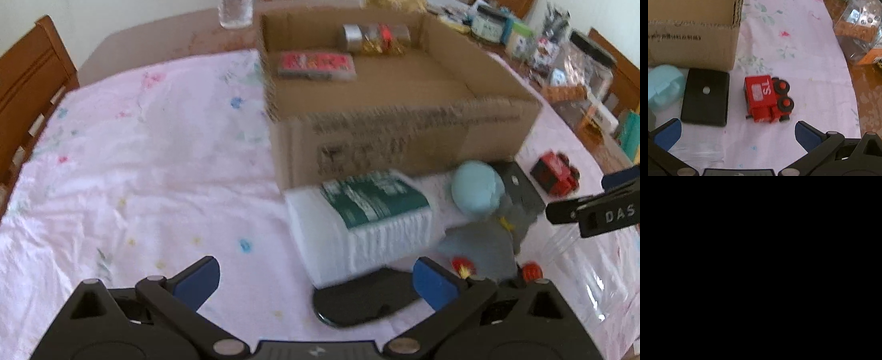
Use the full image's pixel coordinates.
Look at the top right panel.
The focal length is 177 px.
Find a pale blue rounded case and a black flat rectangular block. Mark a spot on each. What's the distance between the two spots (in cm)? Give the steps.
Pale blue rounded case: pixel (661, 89), depth ≈ 17.7 cm
Black flat rectangular block: pixel (705, 96), depth ≈ 19.4 cm
Gap in the image plane ≈ 4.6 cm
Depth gap = 19.4 - 17.7 = 1.7 cm
Distance = √(gap in the image plane² + depth gap²) = √(4.6² + 1.7²) = 4.9 cm
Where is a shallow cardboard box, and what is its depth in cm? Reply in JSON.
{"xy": [654, 35], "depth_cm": 15.7}
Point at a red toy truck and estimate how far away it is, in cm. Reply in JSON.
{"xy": [767, 100], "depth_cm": 18.1}
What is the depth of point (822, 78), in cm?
23.6
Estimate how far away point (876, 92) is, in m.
0.244
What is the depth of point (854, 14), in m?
0.236
